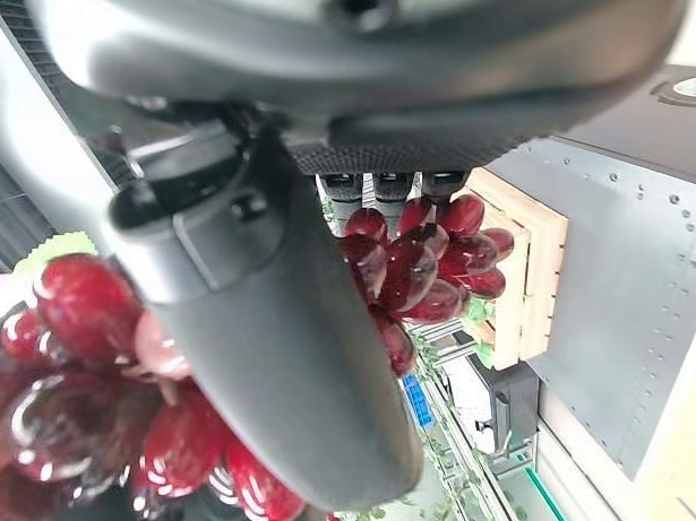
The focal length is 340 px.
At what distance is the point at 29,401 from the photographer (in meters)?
0.070

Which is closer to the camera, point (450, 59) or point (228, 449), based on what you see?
point (450, 59)

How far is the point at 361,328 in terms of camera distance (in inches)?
2.42

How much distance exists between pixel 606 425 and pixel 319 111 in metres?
0.902

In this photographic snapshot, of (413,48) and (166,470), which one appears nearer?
(413,48)

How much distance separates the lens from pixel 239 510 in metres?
0.105

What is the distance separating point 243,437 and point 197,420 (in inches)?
0.91

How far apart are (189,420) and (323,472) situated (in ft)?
0.117

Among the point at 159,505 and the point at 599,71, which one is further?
the point at 159,505

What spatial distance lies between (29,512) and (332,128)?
0.357 ft

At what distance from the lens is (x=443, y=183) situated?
0.128 metres

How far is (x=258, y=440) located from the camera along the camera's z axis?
61mm

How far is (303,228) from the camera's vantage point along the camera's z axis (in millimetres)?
56

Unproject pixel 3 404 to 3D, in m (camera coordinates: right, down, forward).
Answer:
(-0.082, 0.034, 0.079)

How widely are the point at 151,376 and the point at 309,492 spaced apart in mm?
46

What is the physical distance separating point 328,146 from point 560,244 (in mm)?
660

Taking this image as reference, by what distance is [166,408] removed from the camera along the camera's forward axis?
8.0 cm

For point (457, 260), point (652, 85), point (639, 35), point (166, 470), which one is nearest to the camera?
point (639, 35)

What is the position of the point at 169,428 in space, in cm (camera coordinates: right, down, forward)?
(-4.2, 3.9, 7.9)

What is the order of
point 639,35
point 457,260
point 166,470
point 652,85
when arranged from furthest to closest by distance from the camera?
point 652,85, point 457,260, point 166,470, point 639,35

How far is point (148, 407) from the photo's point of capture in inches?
3.14

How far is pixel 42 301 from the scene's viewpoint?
0.083 metres

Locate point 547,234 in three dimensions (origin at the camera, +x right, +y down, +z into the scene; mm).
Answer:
(337, -44, 584)
